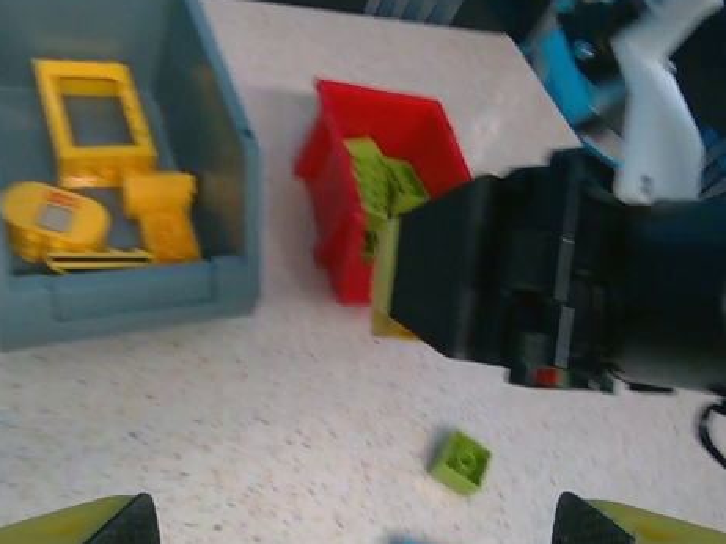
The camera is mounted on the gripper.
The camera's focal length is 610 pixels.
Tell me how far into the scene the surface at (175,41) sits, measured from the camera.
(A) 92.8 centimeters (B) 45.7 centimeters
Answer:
B
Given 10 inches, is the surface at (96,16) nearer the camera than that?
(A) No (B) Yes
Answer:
A
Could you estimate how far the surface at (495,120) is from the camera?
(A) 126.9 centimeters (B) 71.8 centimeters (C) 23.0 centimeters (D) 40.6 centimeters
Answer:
B
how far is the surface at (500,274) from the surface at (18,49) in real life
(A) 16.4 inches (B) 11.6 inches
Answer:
A
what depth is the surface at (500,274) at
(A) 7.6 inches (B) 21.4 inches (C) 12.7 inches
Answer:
A
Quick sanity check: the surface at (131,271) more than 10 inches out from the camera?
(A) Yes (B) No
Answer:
A
